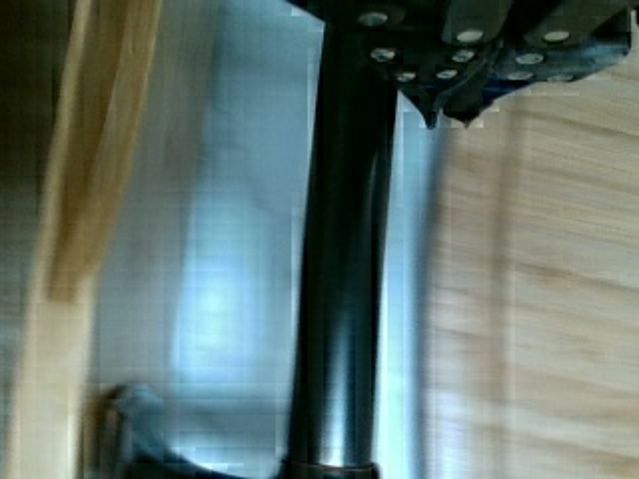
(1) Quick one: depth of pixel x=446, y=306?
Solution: 22.0cm
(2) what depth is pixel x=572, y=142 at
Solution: 23.2cm
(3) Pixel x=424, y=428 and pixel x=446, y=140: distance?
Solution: 10.4cm
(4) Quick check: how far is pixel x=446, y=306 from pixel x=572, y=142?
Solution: 7.9cm
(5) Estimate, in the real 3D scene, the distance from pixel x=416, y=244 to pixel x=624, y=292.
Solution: 7.7cm
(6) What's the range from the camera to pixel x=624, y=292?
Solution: 22.4cm
